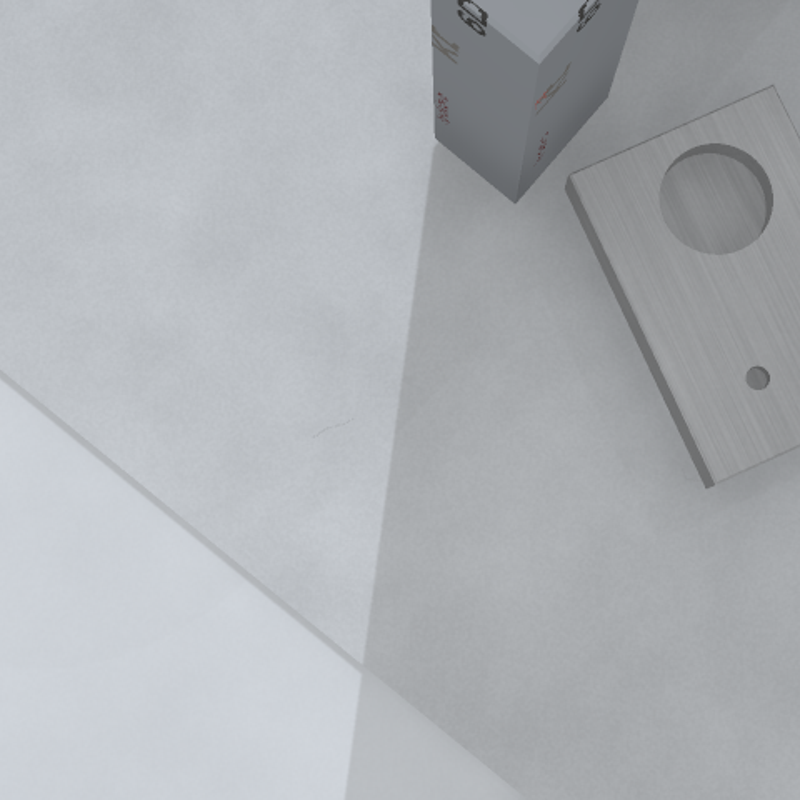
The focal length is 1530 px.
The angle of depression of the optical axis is 82 deg.
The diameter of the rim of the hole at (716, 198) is 23 millimeters.
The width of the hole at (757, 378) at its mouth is 5 millimeters.
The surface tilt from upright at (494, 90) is 0 deg.
